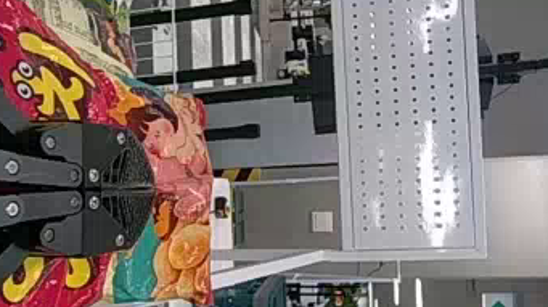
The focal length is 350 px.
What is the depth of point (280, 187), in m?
2.21
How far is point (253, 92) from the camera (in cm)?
145.9
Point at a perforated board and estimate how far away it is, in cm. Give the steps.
Pixel: (412, 84)
Opposite edges: (338, 129), (481, 122)
Size in the image = √((481 - 338)² + (129 - 122)²) = 143 px
Actual size ≈ 19.0 cm
Distance = focal length × actual size / size in the image = 350 × 19.0 / 143 = 46.5 cm
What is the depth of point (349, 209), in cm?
49.6
